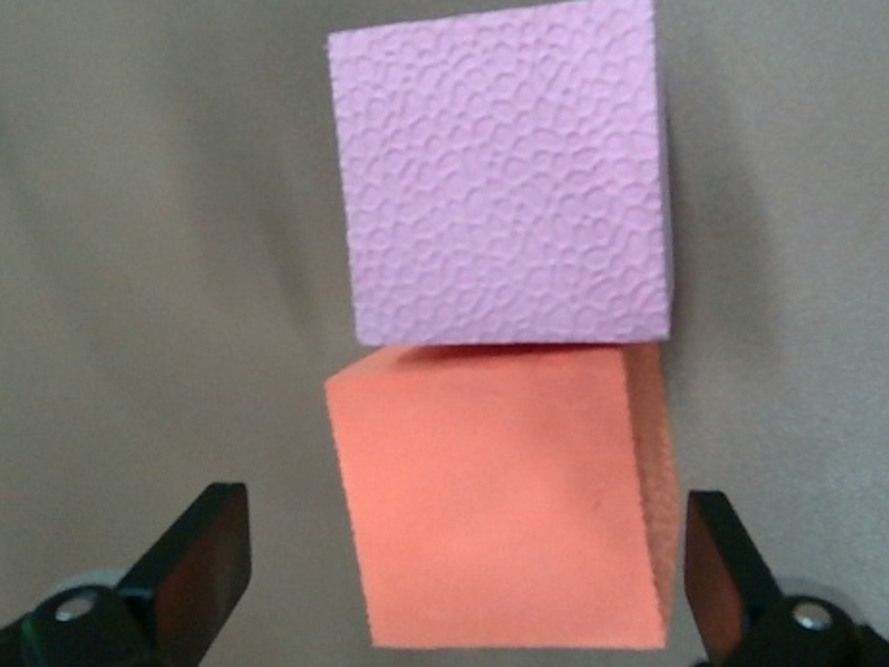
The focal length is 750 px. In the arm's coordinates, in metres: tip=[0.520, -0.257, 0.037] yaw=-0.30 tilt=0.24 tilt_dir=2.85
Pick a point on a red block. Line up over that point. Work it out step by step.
Red block: pixel (501, 499)
Spot straight below the gripper: (469, 528)
Gap right in the image ≈ 0.011 m
Gap up in the image ≈ 0.014 m
Image right, in the arm's axes = (cos(yaw), sin(yaw)) = (cos(-0.30), sin(-0.30)) = (0.955, -0.296)
Image up, in the arm's axes = (-sin(yaw), cos(yaw)) = (0.296, 0.955)
Move = gap right × image right + gap up × image up = 0.011 × (0.955, -0.296) + 0.014 × (0.296, 0.955) = (0.015, 0.010) m
New position = tip + move = (0.520, -0.257) + (0.015, 0.010) = (0.535, -0.247) m
Distance to move = √(0.015² + 0.010²) = 0.018 m
Lined up to begin with (within 0.02 m)? 0.018 < 0.02, so yes
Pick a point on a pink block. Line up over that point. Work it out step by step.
Pink block: pixel (506, 171)
Spot straight below the gripper: (469, 528)
Gap right in the image ≈ 0.015 m
Gap up in the image ≈ 0.078 m
Image right, in the arm's axes = (cos(yaw), sin(yaw)) = (cos(-0.30), sin(-0.30)) = (0.955, -0.296)
Image up, in the arm's axes = (-sin(yaw), cos(yaw)) = (0.296, 0.955)
Move = gap right × image right + gap up × image up = 0.015 × (0.955, -0.296) + 0.078 × (0.296, 0.955) = (0.037, 0.070) m
New position = tip + move = (0.520, -0.257) + (0.037, 0.070) = (0.557, -0.187) m
Distance to move = √(0.037² + 0.070²) = 0.079 m
Lined up to begin with (within 0.02 m)? 0.079 ≥ 0.02, so no
